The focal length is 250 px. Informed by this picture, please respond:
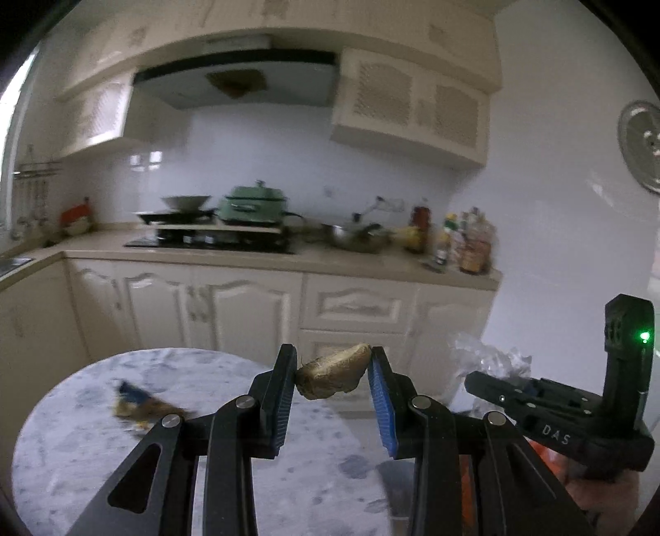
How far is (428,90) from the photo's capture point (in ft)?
2.943

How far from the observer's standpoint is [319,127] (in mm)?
1221

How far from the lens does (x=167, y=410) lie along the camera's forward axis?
27.1 cm

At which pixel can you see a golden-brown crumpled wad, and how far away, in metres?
(333, 376), 0.103 metres

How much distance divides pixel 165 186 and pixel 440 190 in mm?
1631

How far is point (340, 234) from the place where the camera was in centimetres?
106.1

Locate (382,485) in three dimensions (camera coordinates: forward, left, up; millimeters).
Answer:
(221, -57, -215)

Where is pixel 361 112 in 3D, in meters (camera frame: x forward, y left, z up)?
(0.930, -0.136, 0.736)

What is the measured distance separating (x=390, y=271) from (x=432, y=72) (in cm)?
99.6

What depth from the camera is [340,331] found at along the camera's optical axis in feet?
3.270

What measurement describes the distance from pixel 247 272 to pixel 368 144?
89.8 cm

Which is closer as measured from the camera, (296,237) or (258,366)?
(258,366)

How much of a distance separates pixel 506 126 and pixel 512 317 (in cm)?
87.2

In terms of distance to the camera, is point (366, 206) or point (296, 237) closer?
point (296, 237)

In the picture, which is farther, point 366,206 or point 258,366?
point 366,206

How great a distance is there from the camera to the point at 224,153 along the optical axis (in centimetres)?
123.1

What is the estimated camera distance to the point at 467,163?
1.102 meters

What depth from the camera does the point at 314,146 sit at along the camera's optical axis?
1256 millimetres
